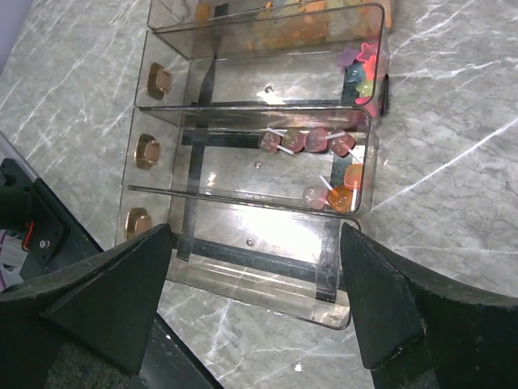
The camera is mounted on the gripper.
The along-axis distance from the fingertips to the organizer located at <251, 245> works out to 0.08 m.
